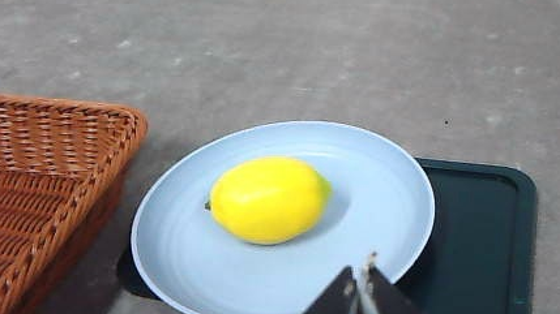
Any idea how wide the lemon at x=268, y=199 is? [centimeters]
6.4 cm

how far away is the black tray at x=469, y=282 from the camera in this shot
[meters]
0.369 m

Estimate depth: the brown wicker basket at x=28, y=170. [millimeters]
471 mm

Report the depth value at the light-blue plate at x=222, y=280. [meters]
0.374 m

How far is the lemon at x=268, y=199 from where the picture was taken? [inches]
14.3 in

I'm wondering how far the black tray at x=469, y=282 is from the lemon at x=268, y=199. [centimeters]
13.6 cm

